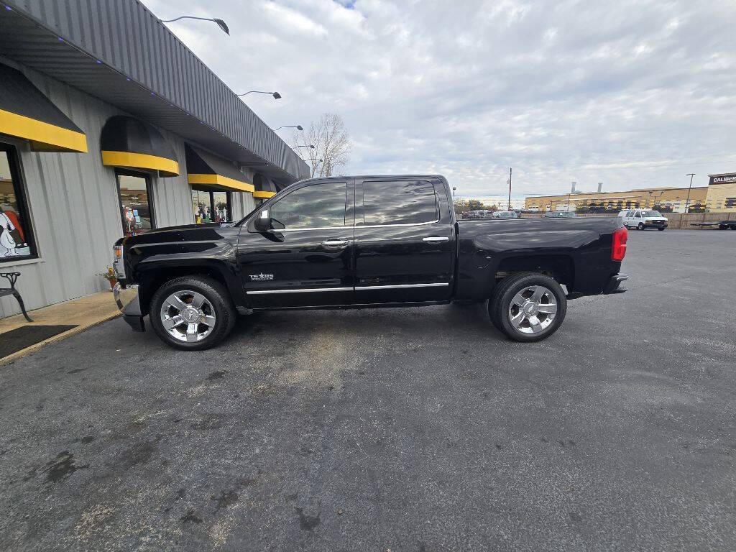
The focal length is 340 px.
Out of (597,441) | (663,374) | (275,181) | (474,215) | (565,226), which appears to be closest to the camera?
(597,441)

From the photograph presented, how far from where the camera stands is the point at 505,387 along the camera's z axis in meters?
3.21

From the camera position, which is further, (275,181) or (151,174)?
(275,181)

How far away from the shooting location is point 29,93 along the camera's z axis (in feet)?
16.7

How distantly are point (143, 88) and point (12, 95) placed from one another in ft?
7.09

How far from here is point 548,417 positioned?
2.75 m

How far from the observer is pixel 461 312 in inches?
221

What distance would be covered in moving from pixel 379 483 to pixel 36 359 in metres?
4.38

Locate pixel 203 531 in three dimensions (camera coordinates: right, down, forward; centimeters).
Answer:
(-87, 135, 180)

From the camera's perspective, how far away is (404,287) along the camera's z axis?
4.23 meters

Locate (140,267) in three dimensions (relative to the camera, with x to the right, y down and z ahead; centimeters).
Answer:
(-266, -10, 398)

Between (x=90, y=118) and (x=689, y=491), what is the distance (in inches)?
392

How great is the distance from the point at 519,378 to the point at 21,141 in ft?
26.6

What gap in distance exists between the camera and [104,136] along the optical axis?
7219 mm

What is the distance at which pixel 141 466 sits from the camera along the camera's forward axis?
2264 mm

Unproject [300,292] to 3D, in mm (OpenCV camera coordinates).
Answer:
(-826, 205, 4141)

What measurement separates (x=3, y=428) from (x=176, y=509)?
1.94 metres

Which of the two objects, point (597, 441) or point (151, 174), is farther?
point (151, 174)

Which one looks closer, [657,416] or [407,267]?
[657,416]

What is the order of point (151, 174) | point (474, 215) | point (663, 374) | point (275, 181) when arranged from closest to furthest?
point (663, 374) < point (474, 215) < point (151, 174) < point (275, 181)

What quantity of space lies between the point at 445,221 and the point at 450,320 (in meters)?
1.71

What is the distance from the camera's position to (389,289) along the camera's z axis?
167 inches

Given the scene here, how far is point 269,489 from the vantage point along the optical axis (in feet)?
6.79
